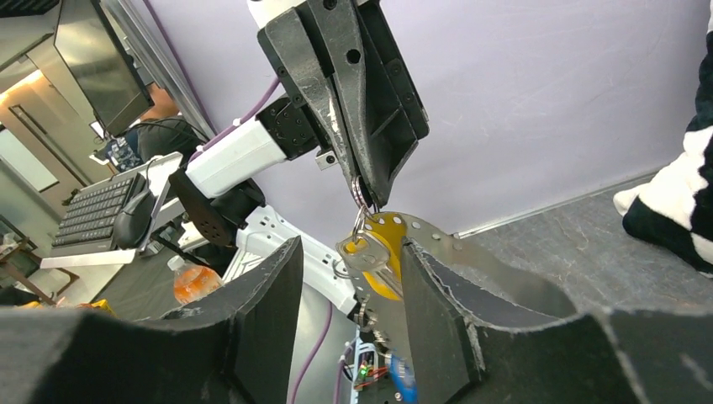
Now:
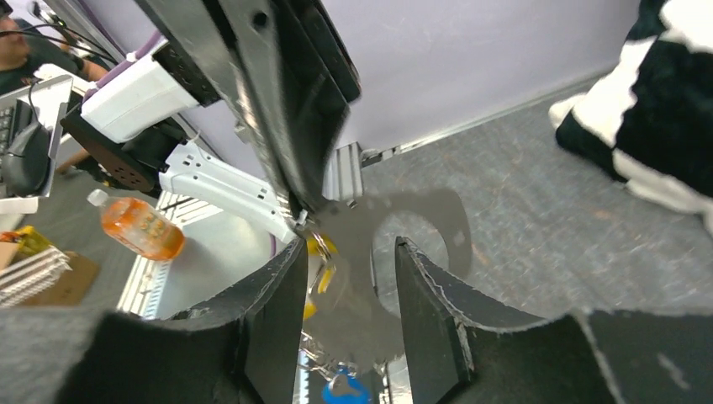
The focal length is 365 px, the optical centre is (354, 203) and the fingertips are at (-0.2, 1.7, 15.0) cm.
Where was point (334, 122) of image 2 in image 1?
[403, 150]
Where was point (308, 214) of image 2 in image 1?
[375, 208]
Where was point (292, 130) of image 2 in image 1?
[368, 137]
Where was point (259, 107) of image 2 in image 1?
[344, 117]
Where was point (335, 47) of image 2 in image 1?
[410, 88]
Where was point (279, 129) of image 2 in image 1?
[358, 132]
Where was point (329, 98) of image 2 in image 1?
[400, 131]
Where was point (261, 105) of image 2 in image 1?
[346, 116]
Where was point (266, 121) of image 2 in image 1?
[349, 127]
